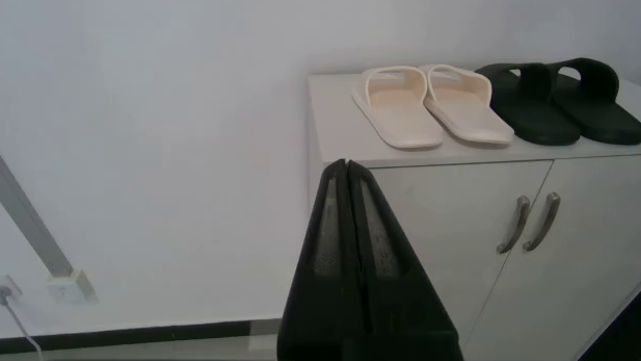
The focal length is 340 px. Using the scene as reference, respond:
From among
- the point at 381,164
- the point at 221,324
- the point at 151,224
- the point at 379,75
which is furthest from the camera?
the point at 221,324

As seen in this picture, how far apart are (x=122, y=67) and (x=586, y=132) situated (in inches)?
22.32

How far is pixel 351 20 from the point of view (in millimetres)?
469

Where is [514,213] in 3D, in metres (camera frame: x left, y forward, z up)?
(-0.207, 0.357, -0.036)

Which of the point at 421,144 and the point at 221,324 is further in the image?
the point at 221,324

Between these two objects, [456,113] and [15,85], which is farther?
[15,85]

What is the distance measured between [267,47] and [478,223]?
0.355 meters

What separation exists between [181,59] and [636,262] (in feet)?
2.185

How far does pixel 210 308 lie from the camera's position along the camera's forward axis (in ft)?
2.460

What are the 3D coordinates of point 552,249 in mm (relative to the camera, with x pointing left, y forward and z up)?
(-278, 401, -83)

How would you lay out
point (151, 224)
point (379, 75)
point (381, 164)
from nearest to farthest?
point (381, 164), point (379, 75), point (151, 224)

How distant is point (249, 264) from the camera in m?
0.689

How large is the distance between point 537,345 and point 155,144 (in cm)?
69.9

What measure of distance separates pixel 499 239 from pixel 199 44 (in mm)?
453

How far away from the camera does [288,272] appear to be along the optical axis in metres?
0.710

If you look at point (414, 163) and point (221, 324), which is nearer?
point (414, 163)

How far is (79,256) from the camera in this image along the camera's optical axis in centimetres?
62.6

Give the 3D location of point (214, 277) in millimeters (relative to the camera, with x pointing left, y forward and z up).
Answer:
(223, 698, -203)

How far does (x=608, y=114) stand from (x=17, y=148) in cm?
78.0

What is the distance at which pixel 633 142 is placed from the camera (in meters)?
0.331

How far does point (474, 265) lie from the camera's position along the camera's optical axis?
1.318 feet

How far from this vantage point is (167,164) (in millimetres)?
547

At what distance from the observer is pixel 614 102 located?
0.377 meters
